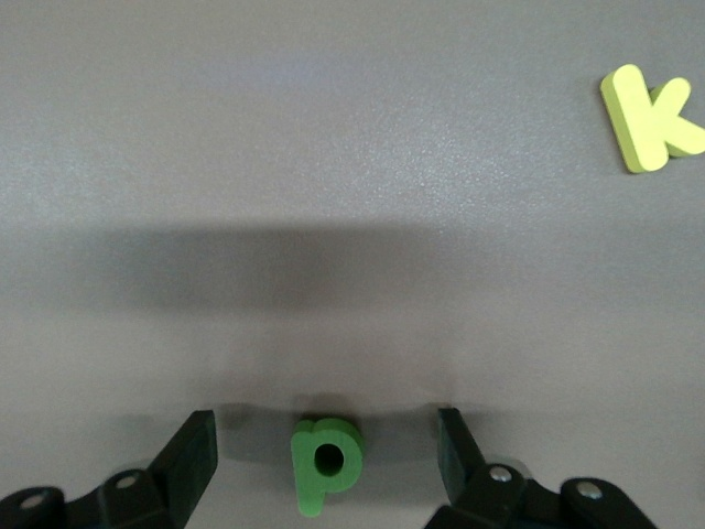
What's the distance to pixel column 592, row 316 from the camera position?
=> It's about 14.4cm away.
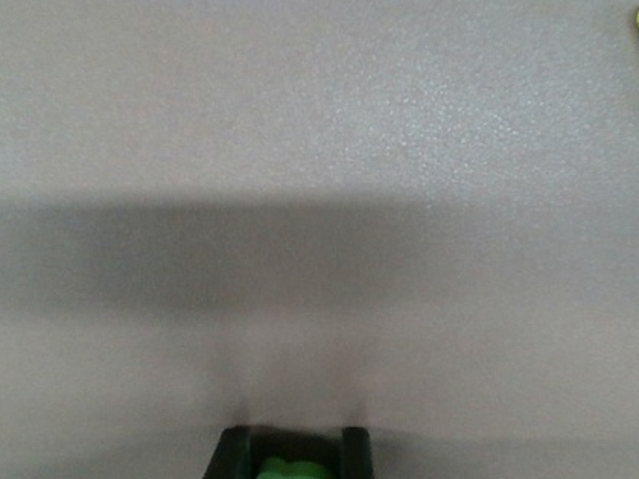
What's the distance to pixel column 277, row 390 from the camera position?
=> It's about 15.4cm away.
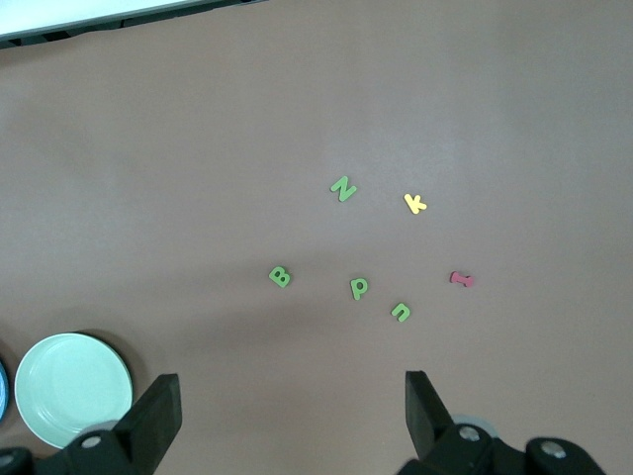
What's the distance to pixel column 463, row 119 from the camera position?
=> It's about 57.4cm away.
